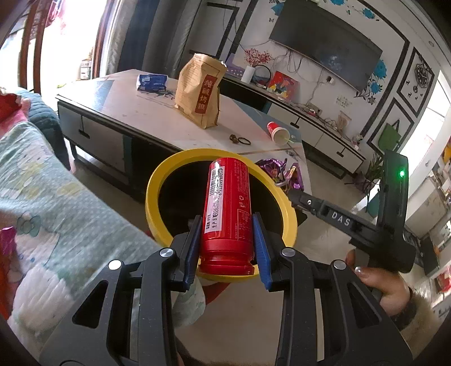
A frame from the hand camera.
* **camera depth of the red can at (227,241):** 9.8 cm
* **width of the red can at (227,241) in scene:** 3.2 cm
